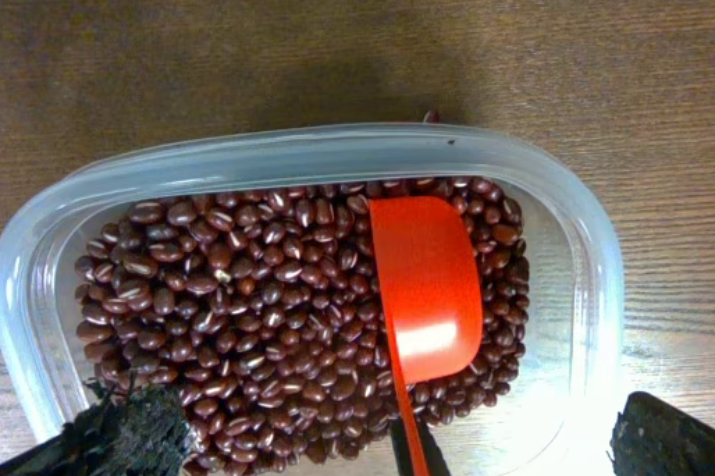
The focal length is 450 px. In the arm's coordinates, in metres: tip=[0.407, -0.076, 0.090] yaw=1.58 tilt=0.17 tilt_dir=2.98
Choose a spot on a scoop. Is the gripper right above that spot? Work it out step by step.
Scoop: pixel (430, 292)
Where the gripper would land: (403, 338)
Offset right in the image ≈ 0.007 m
Offset up in the image ≈ 0.012 m
Image right, in the arm's axes = (cos(yaw), sin(yaw)) = (cos(1.58), sin(1.58)) = (-0.009, 1.000)
Image up, in the arm's axes = (-sin(yaw), cos(yaw)) = (-1.000, -0.009)
Move = offset right × image right + offset up × image up = 0.007 × (-0.009, 1.000) + 0.012 × (-1.000, -0.009) = (-0.012, 0.007) m
Goal = tip + move = (0.407, -0.076) + (-0.012, 0.007) = (0.395, -0.069) m
Length of the move = √((-0.012)² + 0.007²) = 0.014 m
Lined up (within 0.02 m)? 0.014 < 0.02, so yes
